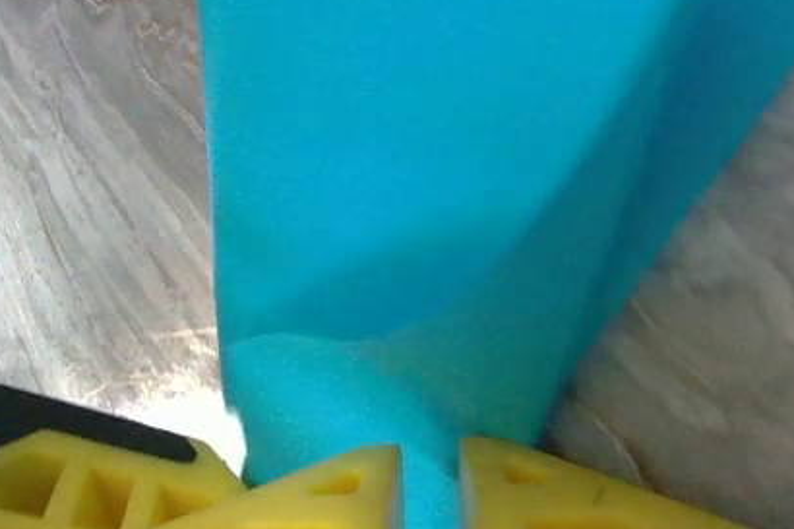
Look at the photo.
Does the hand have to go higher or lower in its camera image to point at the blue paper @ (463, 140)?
Per the wrist feed, pointing the jaws at the blue paper @ (463, 140) needs a move up.
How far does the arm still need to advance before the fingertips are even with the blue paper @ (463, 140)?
The along-axis distance from the fingertips to the blue paper @ (463, 140) works out to 1.4 centimeters.
